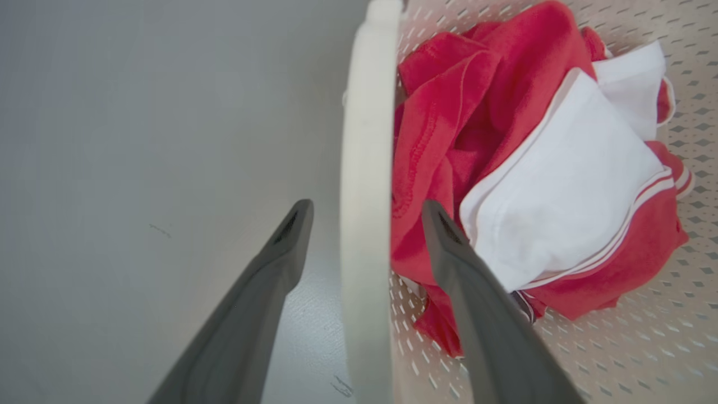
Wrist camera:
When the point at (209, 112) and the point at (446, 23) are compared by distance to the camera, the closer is the point at (446, 23).
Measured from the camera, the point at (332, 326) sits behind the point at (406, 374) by 88 mm.
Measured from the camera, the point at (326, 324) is 229 mm away.
